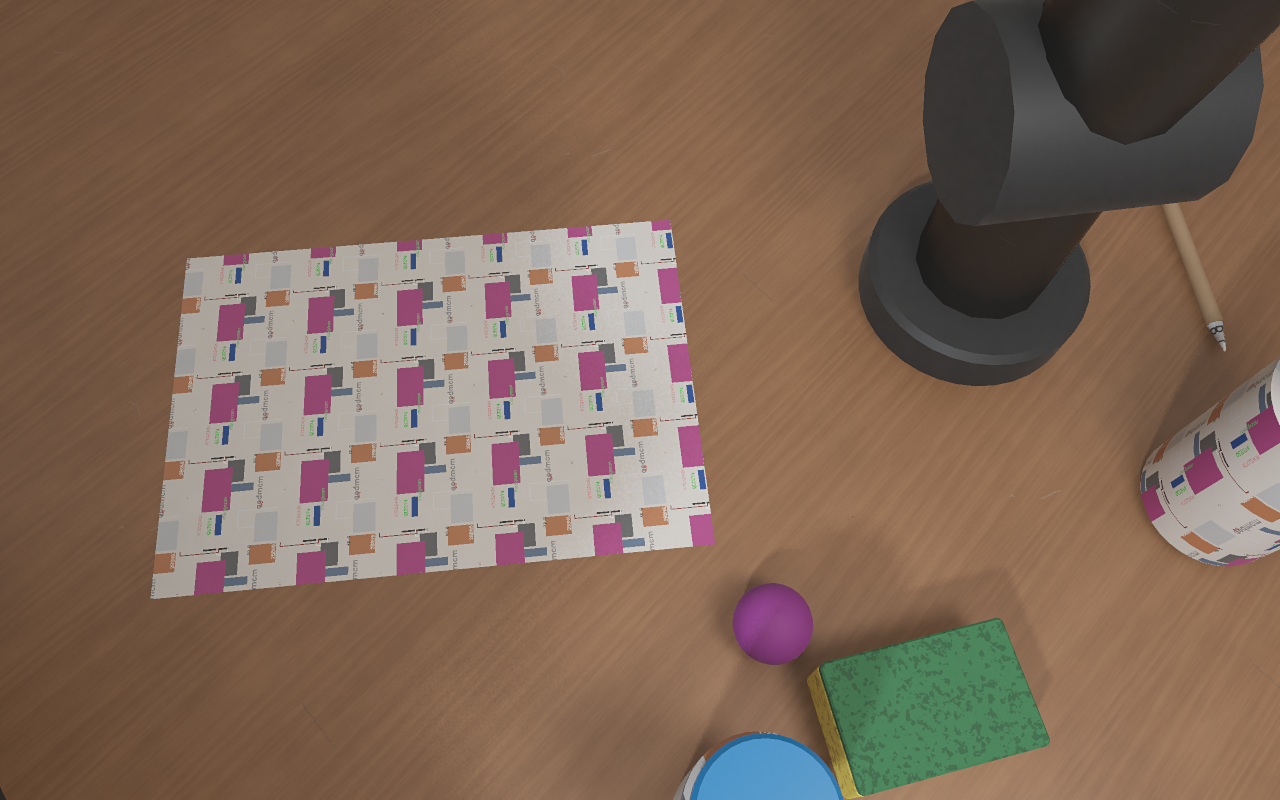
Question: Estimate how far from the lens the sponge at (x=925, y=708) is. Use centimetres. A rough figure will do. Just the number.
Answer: 45

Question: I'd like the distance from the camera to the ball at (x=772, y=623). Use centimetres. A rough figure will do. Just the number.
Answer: 46

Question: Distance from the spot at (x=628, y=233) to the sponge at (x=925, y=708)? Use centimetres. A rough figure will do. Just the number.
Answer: 32

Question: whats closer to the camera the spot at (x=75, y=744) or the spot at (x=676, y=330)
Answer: spot at (x=75, y=744)

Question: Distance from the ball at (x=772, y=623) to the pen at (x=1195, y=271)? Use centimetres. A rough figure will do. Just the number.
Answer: 35

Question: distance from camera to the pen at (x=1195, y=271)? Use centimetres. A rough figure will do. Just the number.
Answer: 58

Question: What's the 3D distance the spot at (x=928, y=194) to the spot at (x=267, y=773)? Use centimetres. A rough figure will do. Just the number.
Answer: 48

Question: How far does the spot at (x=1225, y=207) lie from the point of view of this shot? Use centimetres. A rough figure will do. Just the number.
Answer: 61

